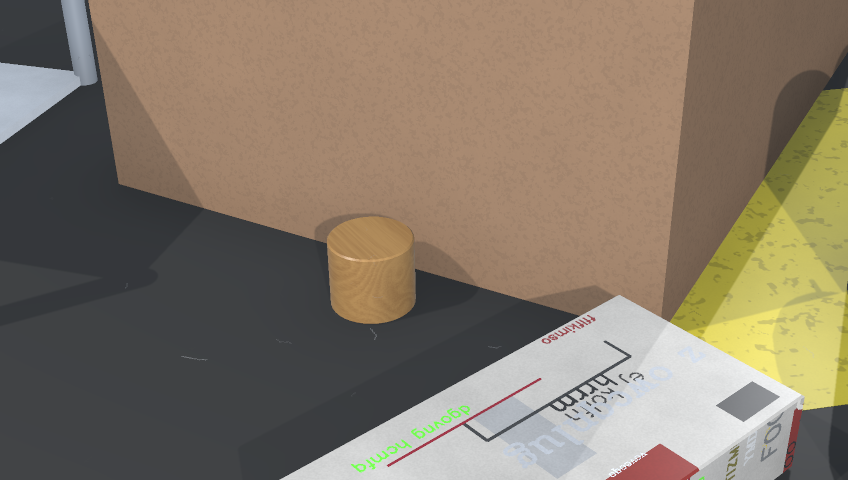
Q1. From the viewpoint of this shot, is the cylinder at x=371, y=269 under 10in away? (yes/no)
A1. No

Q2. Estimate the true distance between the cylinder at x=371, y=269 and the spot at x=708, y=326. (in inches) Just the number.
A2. 5.8

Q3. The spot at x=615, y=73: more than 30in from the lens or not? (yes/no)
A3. No

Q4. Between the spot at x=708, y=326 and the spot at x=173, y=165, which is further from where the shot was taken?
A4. spot at x=173, y=165

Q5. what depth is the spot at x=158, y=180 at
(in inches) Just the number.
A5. 24.3

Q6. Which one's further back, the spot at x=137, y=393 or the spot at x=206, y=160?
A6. spot at x=206, y=160

